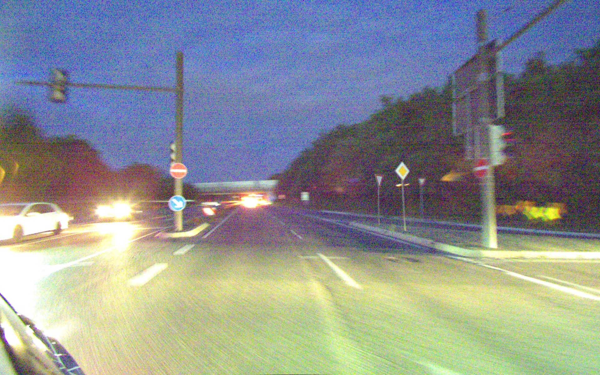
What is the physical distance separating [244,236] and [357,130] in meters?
56.9

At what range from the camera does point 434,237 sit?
1142 cm

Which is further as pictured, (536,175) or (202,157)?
(536,175)

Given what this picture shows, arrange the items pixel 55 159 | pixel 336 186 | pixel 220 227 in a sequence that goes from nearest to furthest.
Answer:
pixel 220 227
pixel 55 159
pixel 336 186

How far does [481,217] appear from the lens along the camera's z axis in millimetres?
23695

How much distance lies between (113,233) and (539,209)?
26326 mm

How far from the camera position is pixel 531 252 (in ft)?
27.5

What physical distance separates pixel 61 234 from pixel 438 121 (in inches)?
1495

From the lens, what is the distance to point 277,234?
44.8 feet

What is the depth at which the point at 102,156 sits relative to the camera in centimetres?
4700

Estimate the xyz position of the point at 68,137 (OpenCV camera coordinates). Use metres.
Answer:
(-32.64, -6.81, 44.80)

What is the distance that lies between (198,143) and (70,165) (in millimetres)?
39517

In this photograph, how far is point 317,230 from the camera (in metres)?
15.6

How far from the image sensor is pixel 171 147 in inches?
493

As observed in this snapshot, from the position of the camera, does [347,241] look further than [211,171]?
No

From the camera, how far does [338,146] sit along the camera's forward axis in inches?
2183

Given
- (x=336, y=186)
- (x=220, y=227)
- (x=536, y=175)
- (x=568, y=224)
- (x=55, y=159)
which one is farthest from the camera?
(x=336, y=186)

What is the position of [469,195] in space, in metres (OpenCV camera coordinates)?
(14.57, 0.72, 26.04)

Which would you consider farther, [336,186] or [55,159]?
[336,186]

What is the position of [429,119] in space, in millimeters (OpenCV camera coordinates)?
(17058, -8323, 39622)

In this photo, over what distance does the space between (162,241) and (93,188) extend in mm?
44075

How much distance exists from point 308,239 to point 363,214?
25340 millimetres

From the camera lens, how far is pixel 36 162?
3641 cm
